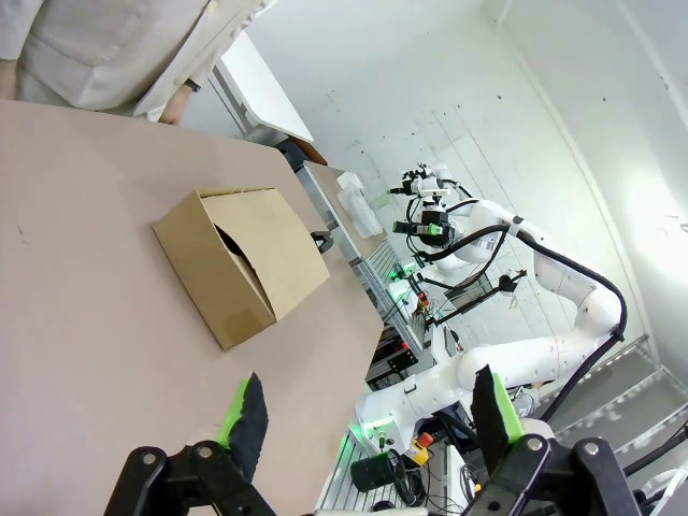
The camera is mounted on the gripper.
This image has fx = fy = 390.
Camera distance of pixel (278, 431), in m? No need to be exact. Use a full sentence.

The estimated depth of pixel (278, 431) from the camera is 0.46 m.

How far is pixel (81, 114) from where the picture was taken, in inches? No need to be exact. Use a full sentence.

The z-distance from the camera to pixel (81, 114) is 16 in.

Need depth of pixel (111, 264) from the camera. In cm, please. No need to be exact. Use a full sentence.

From the viewpoint of this photo, pixel (111, 264) is 36 cm away.

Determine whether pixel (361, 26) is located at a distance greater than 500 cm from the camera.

No.

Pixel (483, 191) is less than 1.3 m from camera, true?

No.

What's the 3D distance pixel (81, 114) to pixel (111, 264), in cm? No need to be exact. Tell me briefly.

Straight-line distance, pixel (81, 114) to pixel (111, 264): 23 cm.

